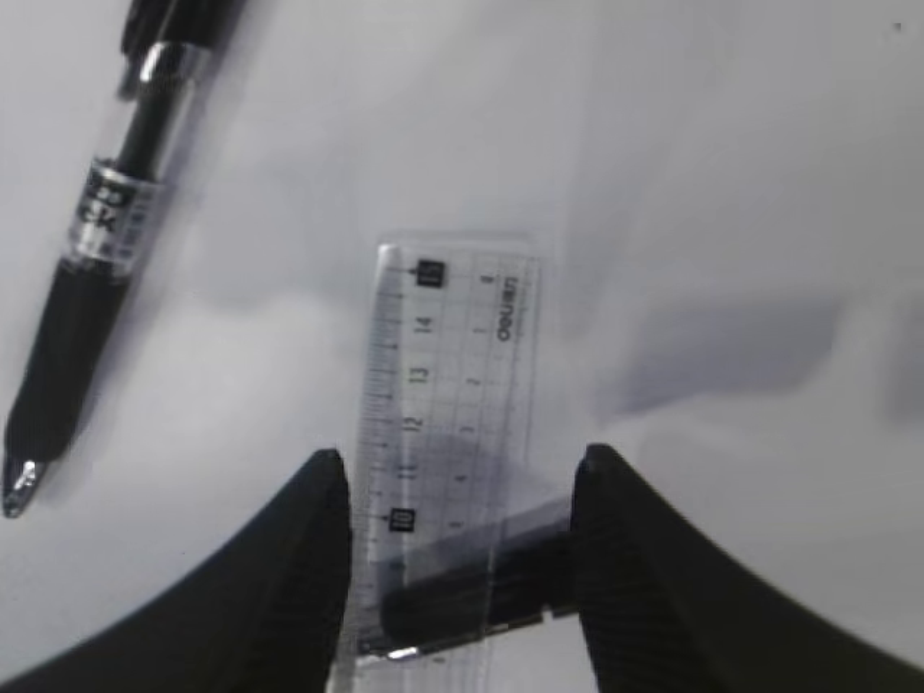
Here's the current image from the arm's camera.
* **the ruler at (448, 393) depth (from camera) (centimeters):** 14
